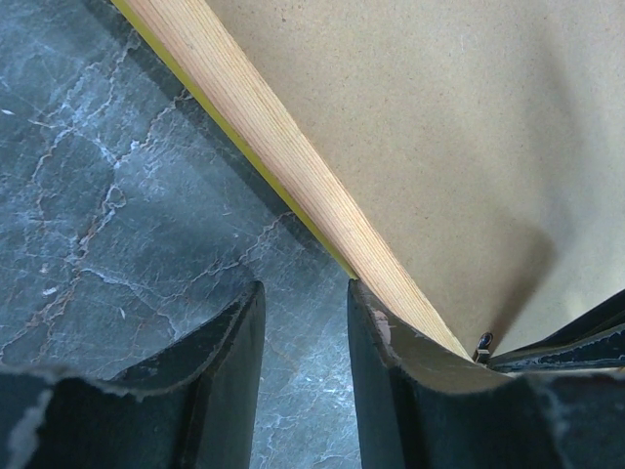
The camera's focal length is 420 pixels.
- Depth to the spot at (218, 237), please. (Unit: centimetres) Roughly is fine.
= 14
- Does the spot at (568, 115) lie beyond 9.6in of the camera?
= No.
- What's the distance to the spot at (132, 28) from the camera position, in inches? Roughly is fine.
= 4
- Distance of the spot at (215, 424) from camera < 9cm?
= Yes.
